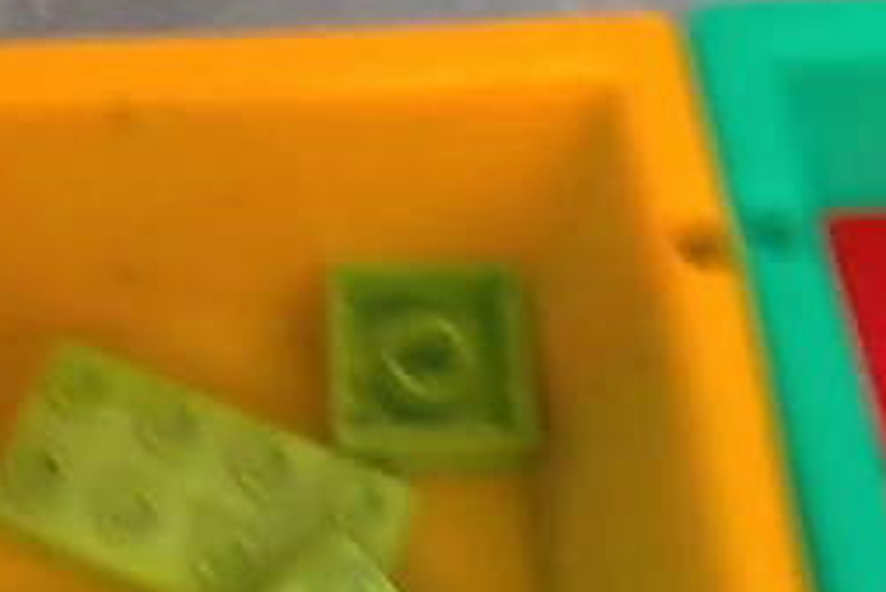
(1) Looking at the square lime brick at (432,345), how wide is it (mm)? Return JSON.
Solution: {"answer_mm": 33}
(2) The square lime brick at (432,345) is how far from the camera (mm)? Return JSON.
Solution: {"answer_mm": 225}
